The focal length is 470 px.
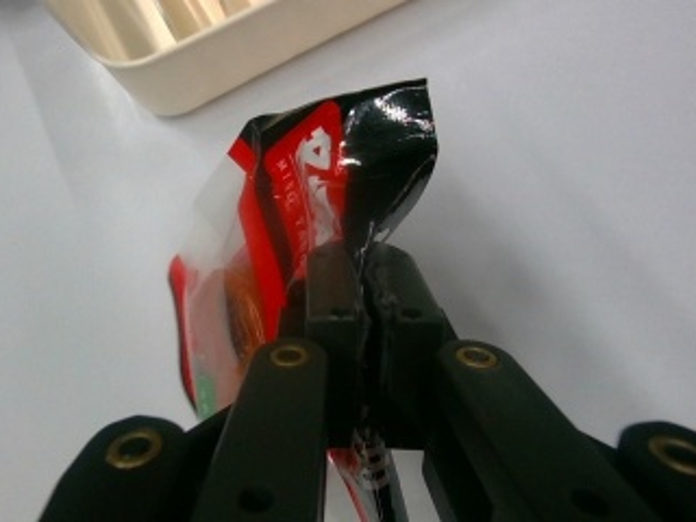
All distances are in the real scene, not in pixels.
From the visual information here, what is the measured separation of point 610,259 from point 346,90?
145 millimetres

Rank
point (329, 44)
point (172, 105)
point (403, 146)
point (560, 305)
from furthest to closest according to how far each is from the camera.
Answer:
point (329, 44) → point (172, 105) → point (560, 305) → point (403, 146)

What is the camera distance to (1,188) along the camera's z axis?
0.231 m

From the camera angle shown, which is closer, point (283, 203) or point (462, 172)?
point (283, 203)

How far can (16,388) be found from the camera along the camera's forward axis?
199 mm

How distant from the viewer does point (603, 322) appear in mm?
202

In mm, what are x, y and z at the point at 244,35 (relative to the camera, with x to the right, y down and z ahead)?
(-46, -100, 206)

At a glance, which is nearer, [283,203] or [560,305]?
[283,203]

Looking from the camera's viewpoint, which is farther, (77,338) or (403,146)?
(77,338)

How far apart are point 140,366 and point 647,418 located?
0.678 ft

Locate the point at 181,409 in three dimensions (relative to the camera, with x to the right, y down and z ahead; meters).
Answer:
(-0.071, 0.063, 0.194)

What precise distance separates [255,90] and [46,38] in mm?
136

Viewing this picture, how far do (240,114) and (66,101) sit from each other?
10.0 centimetres

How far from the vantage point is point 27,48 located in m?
0.260

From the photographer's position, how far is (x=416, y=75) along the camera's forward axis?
24.4 cm

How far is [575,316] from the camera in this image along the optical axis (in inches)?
8.01

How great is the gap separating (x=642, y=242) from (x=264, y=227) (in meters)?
0.174

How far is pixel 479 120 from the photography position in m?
0.234

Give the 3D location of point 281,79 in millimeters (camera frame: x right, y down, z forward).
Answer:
(-35, -96, 246)

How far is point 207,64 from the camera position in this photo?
8.26 inches

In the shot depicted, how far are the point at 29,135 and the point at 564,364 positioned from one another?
285mm

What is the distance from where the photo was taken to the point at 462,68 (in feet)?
0.800

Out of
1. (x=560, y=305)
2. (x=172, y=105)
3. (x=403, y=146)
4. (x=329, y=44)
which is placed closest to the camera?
(x=403, y=146)
